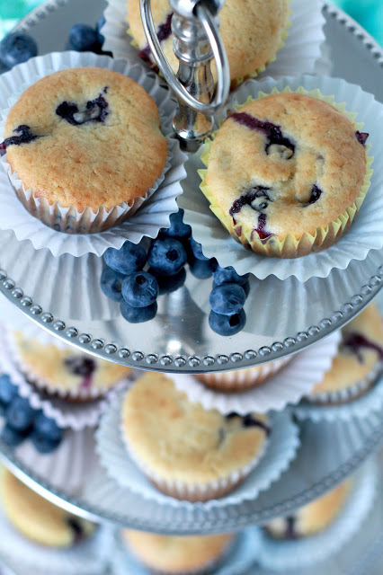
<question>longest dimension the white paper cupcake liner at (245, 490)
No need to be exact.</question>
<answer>Looks like 10cm.</answer>
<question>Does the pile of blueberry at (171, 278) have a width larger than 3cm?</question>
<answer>yep</answer>
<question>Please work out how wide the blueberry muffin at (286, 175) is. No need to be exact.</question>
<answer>The blueberry muffin at (286, 175): about 7cm.</answer>
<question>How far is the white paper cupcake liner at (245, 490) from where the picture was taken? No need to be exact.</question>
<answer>It's 48cm away.</answer>
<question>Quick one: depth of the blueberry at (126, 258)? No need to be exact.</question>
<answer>Somewhere near 38cm.</answer>
